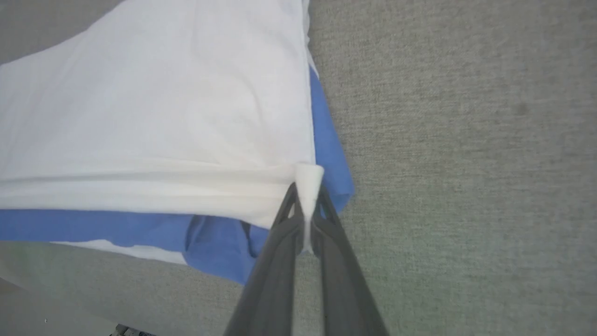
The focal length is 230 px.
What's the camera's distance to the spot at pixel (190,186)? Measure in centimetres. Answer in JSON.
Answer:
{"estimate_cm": 13.3}
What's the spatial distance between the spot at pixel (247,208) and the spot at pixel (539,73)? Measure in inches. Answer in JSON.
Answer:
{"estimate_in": 5.9}
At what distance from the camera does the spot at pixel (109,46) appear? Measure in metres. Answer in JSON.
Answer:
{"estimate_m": 0.163}
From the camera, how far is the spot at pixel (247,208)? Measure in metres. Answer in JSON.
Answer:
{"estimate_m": 0.120}
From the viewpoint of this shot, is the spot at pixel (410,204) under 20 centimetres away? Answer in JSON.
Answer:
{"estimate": true}
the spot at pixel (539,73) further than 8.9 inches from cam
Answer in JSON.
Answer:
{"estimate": false}
